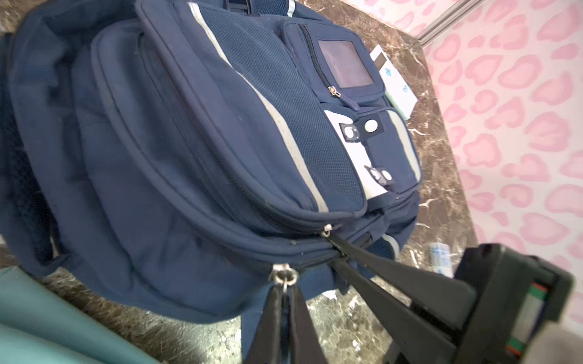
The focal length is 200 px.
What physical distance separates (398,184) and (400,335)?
147 mm

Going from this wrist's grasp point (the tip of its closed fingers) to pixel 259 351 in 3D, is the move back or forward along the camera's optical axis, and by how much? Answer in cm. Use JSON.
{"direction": "back", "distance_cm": 3.6}

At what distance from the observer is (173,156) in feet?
0.408

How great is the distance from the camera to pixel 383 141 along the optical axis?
0.241 metres

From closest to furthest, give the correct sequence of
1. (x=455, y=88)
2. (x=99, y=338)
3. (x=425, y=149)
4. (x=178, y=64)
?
(x=178, y=64), (x=99, y=338), (x=425, y=149), (x=455, y=88)

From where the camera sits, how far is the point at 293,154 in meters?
0.139

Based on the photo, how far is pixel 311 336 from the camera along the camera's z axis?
64mm

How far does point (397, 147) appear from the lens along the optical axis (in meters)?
0.238

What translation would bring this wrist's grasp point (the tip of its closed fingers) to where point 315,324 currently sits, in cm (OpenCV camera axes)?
(4.1, 12.9, 17.7)

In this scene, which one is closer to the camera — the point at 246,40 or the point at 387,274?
the point at 387,274

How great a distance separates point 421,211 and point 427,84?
38.6 cm

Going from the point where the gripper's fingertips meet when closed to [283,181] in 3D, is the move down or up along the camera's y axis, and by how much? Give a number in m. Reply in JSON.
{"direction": "up", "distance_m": 0.050}

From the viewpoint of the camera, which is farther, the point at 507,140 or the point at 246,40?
the point at 507,140

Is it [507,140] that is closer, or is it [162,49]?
[162,49]

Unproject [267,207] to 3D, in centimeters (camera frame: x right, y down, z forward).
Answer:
(-1.0, 1.3, 11.1)

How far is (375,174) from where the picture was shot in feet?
0.697

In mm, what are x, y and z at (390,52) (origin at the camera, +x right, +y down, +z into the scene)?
(275, -315, 532)

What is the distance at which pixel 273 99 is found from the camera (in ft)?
0.567

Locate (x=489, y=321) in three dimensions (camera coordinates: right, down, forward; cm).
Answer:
(9.0, 5.8, 8.9)

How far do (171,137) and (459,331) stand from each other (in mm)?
178

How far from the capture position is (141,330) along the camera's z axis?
18.9cm

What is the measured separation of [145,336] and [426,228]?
1.659 ft

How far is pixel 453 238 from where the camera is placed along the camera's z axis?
0.486 m

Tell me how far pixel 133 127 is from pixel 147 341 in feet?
0.616

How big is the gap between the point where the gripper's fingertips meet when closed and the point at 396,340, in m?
0.060

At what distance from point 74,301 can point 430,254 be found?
0.553 meters

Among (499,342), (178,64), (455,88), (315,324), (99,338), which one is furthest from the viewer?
(455,88)
